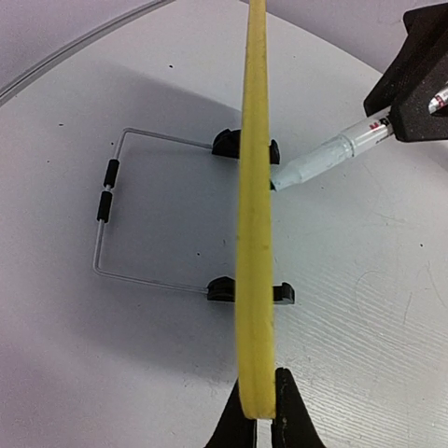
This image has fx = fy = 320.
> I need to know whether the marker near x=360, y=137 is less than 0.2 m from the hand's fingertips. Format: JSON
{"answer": true}
